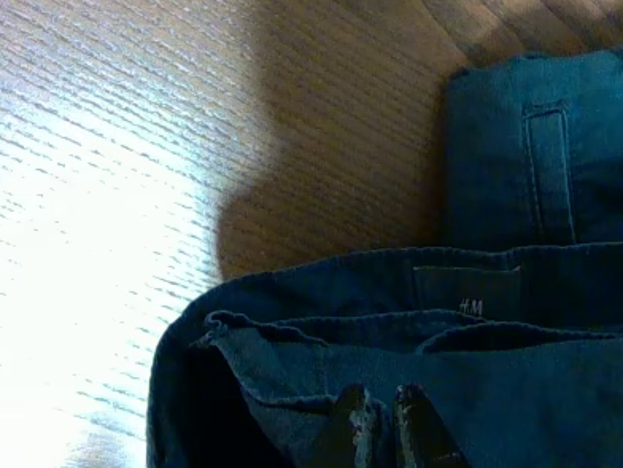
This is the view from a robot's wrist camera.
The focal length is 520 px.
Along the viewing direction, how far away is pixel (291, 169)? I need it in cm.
18.5
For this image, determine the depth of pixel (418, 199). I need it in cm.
19.5
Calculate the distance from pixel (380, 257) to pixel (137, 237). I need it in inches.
3.3
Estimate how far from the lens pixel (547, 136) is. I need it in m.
0.174
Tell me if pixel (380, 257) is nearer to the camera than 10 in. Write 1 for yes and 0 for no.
1
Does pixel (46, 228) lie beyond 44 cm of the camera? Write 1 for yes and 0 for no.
0
